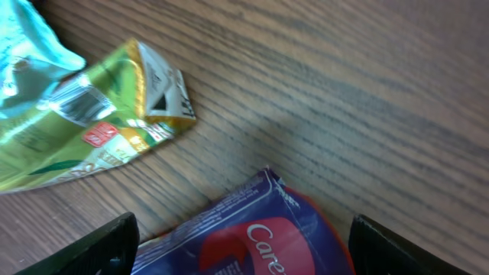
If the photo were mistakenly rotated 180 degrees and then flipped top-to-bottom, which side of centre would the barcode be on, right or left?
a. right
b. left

a

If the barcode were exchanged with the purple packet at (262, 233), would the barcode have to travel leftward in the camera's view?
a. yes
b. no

b

